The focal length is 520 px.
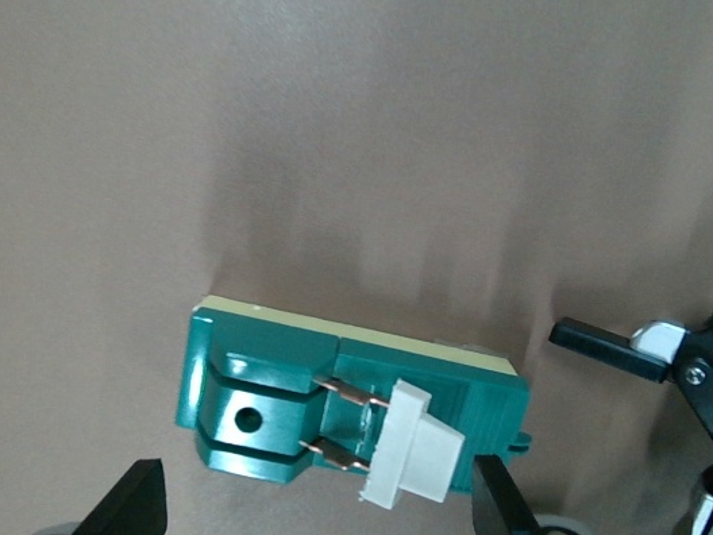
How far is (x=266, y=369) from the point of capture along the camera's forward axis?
15.5cm

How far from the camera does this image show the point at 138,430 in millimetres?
206

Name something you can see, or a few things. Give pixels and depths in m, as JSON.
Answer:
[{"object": "switch", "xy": [324, 401], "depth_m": 0.167}]

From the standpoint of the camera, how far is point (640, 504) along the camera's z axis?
0.209 meters

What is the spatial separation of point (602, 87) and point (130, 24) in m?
0.163

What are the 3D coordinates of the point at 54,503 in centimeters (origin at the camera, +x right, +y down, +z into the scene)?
(-12.5, 9.8, 21.2)

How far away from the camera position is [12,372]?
0.663ft

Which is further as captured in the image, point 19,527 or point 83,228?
point 19,527

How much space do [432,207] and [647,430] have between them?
12.3cm

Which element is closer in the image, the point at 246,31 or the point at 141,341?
the point at 246,31

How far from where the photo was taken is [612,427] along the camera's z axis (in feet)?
0.667

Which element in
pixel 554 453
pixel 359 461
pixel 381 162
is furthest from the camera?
pixel 554 453

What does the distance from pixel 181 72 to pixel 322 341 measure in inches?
4.10

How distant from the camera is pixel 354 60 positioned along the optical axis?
179 millimetres

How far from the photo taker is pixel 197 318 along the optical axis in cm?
17.2

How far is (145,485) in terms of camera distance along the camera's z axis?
133mm

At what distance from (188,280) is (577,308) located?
0.145 meters

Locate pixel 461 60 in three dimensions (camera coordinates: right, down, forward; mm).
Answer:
(36, -70, 178)
